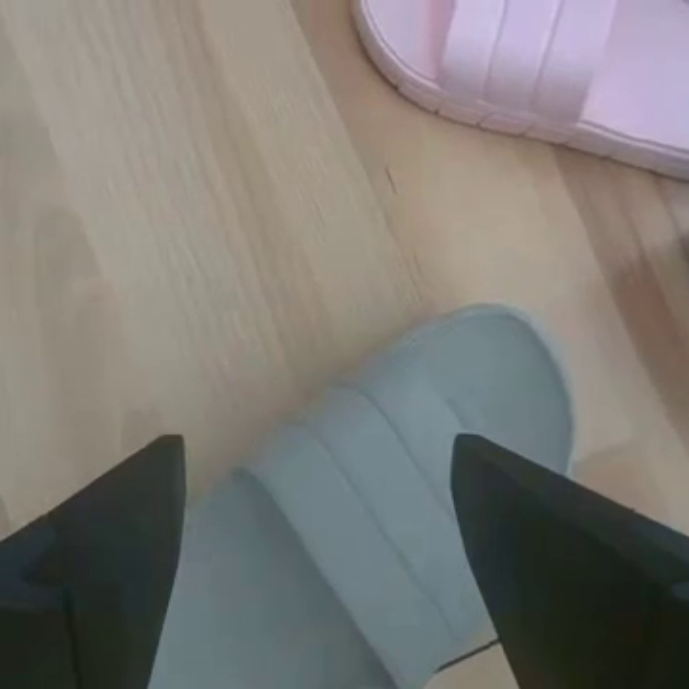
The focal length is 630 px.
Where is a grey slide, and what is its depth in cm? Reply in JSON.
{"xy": [288, 571], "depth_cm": 22.7}
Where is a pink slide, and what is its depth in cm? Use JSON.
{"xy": [645, 83], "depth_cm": 31.7}
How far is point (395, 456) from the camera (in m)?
0.208
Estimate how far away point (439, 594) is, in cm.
20.2
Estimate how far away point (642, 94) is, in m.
0.316
